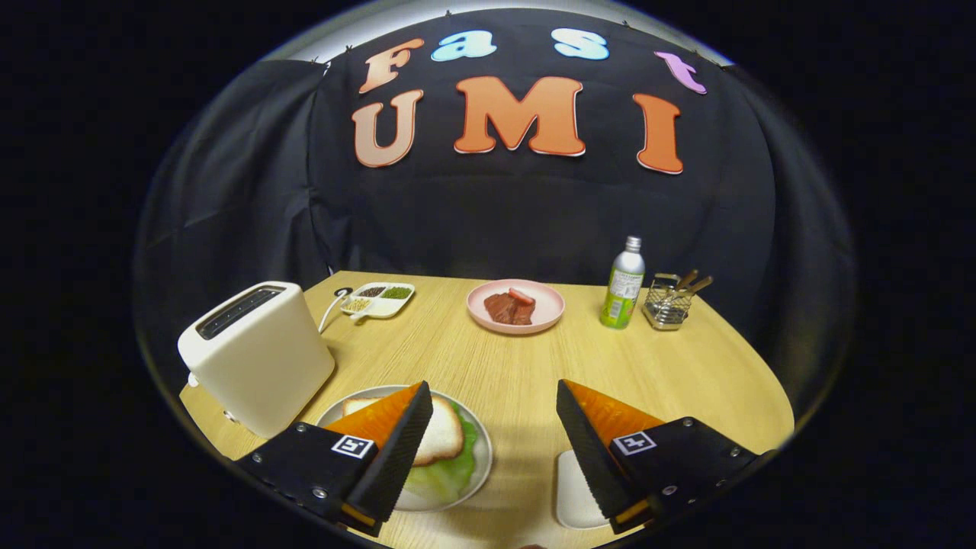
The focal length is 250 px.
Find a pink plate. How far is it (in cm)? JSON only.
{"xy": [549, 306], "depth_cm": 52.3}
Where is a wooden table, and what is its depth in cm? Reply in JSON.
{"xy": [649, 374], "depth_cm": 31.5}
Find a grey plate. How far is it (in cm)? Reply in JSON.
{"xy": [482, 446], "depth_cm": 20.6}
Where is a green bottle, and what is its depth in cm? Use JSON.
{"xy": [624, 284], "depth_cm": 40.9}
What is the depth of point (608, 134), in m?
0.505
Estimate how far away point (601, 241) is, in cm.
66.5
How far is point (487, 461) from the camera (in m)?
0.181
